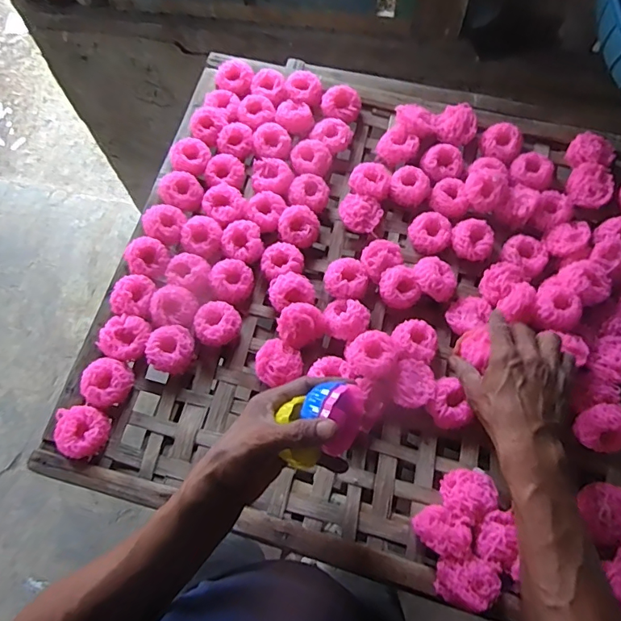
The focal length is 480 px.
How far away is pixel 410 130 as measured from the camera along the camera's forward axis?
63.6 cm

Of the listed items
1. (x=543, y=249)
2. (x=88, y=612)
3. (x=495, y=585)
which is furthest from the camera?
(x=543, y=249)

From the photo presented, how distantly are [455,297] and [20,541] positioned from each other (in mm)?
1390

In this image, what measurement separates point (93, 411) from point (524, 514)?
42.8 centimetres

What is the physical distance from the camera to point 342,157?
2.163 ft

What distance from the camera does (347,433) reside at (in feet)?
1.374

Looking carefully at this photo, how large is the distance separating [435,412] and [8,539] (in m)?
1.371

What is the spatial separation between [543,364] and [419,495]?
0.180 metres

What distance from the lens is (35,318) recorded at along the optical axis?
154.1 cm

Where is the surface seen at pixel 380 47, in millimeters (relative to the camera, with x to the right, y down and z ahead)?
(128, -480, 869)

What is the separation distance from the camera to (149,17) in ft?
3.002

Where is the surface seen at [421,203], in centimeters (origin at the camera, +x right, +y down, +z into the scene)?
(14.3, -13.8, 61.4)

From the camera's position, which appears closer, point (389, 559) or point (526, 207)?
point (389, 559)

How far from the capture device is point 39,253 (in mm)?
1666

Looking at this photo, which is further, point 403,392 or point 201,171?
point 201,171

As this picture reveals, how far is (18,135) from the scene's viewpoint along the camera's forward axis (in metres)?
1.842

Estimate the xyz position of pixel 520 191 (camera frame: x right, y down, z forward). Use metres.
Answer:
(0.265, -0.150, 0.601)

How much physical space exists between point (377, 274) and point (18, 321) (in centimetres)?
140.8

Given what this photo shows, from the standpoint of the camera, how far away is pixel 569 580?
357 millimetres

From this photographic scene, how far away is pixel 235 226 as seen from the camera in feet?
1.946

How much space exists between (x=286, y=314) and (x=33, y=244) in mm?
1493

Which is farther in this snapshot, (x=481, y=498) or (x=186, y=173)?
(x=186, y=173)

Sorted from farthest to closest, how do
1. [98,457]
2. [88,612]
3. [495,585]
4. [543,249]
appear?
[543,249] → [98,457] → [495,585] → [88,612]
